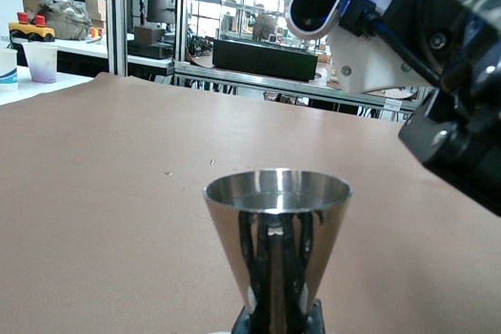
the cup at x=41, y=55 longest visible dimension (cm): 9.5
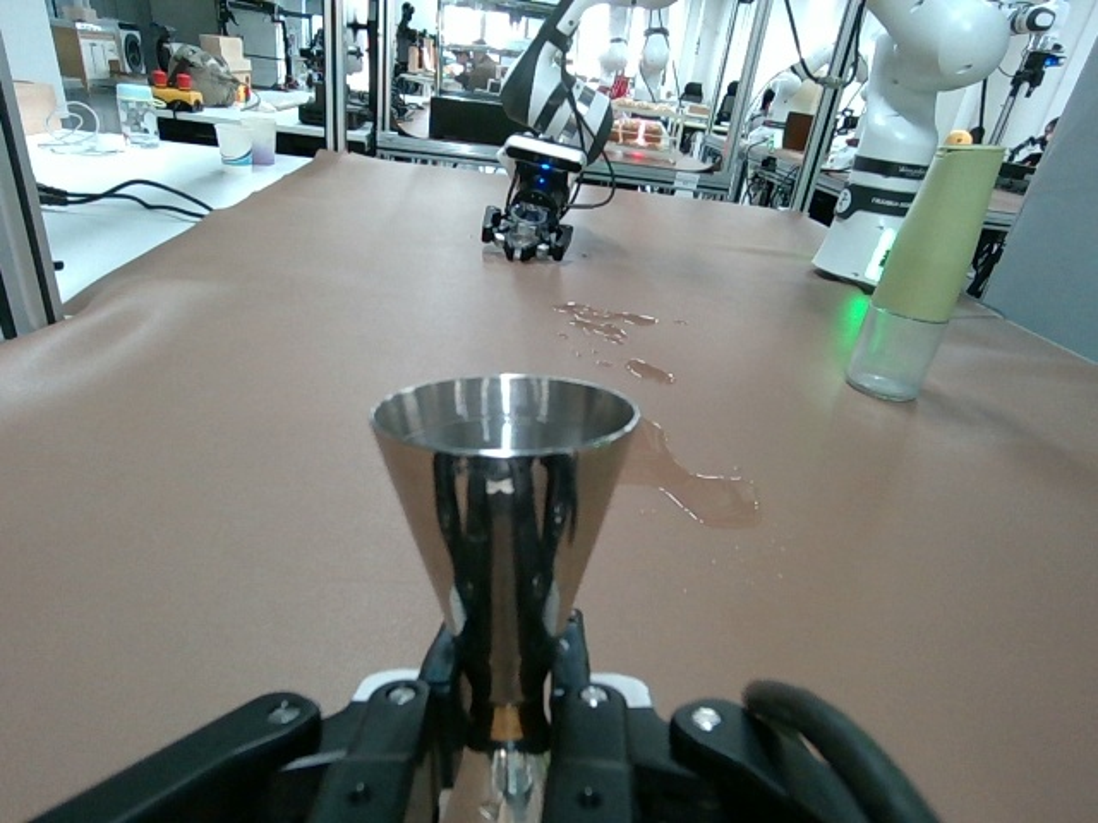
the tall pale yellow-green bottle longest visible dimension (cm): 23.3
